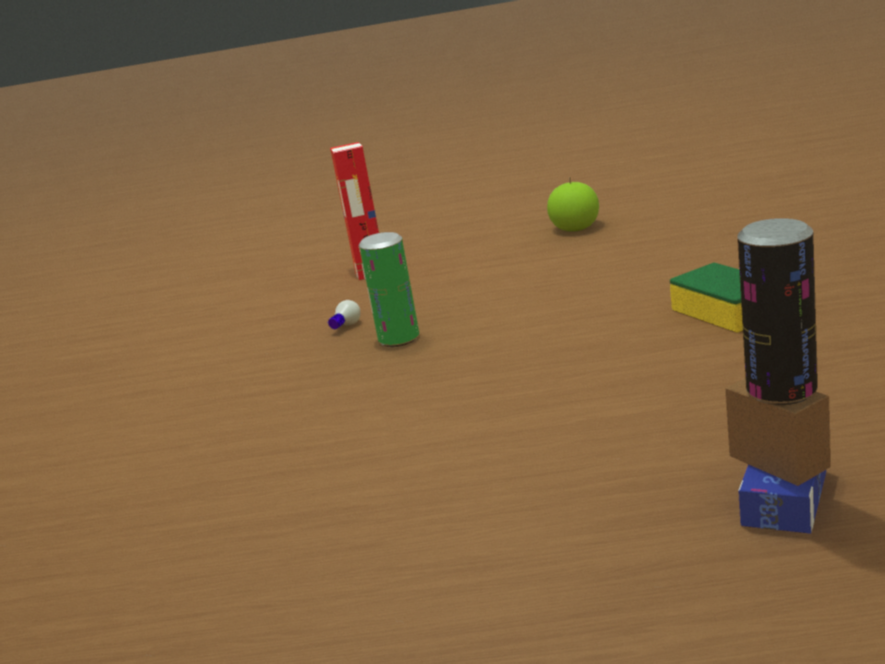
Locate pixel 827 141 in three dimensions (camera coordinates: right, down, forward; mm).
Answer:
(686, -339, 1845)

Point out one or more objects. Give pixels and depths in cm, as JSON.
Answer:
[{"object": "can", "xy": [778, 310], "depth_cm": 75.4}, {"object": "bulb", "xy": [345, 314], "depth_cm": 135.2}]

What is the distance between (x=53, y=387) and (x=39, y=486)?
283 millimetres

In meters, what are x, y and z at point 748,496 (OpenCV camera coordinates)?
(0.237, 0.128, 0.805)

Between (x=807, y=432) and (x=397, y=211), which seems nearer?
(x=807, y=432)

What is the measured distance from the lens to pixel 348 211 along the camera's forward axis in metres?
1.506

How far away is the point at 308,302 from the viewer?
4.881 feet

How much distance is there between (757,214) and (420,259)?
0.506 m

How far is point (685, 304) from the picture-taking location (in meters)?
1.218

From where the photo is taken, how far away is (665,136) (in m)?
2.077

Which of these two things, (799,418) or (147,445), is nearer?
(799,418)

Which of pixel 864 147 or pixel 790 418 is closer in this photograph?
pixel 790 418

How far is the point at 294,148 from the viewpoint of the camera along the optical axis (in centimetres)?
259.9

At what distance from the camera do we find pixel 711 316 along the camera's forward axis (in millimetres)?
1184

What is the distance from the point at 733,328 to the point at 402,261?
1.288ft

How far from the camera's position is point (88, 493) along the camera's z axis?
41.32 inches

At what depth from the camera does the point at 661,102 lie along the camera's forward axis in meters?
2.395

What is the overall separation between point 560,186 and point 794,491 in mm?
861
